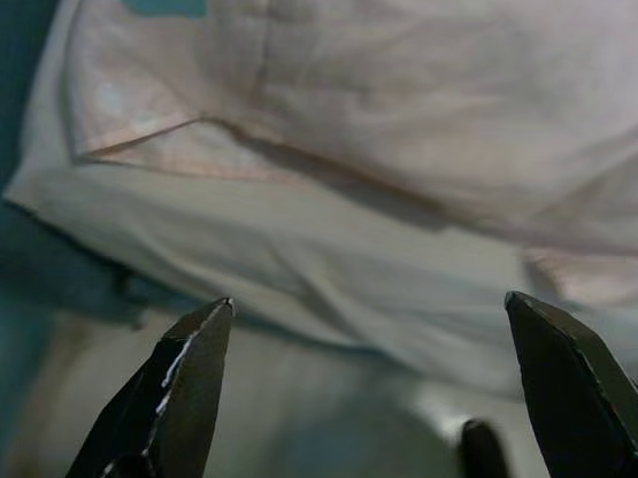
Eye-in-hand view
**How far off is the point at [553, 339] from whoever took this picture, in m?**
around 0.087 m

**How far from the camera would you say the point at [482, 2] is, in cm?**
around 20.1 cm

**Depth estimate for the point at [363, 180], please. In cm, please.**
around 26.0 cm

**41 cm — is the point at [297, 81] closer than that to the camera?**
yes

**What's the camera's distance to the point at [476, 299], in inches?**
around 11.1 in

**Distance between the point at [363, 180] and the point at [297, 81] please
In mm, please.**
around 66 mm

